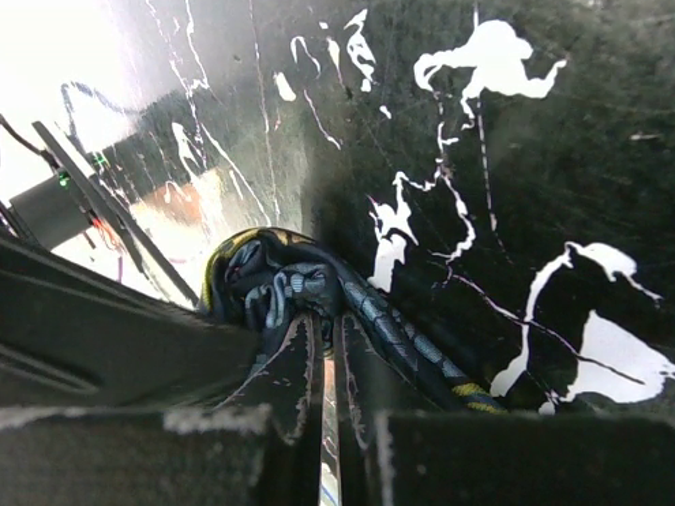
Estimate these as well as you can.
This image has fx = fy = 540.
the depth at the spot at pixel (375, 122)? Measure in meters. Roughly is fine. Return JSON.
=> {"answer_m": 0.09}
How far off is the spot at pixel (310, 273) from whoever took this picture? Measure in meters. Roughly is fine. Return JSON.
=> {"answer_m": 0.13}
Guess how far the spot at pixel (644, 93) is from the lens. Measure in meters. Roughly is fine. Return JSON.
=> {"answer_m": 0.05}
